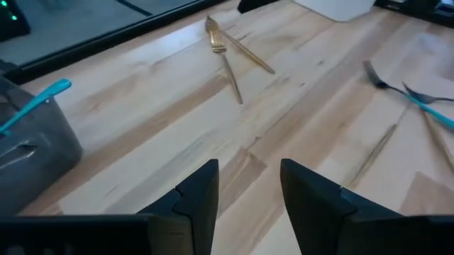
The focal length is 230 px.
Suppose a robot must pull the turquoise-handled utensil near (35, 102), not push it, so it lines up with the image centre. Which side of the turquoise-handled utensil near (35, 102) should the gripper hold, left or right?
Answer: right
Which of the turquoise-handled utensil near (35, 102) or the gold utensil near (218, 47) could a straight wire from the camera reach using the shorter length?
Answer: the turquoise-handled utensil
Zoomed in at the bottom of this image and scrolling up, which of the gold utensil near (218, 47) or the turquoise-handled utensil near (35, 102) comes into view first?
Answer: the turquoise-handled utensil
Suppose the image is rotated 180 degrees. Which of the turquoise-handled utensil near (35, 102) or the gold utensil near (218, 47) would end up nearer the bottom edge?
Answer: the gold utensil
